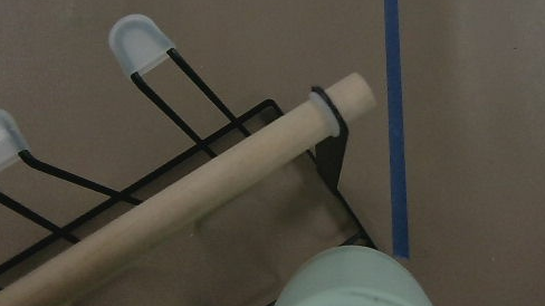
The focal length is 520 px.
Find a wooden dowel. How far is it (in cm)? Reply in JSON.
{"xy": [79, 268], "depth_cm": 15.5}
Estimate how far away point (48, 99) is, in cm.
35.2
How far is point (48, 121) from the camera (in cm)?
34.7
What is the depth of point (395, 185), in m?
0.339
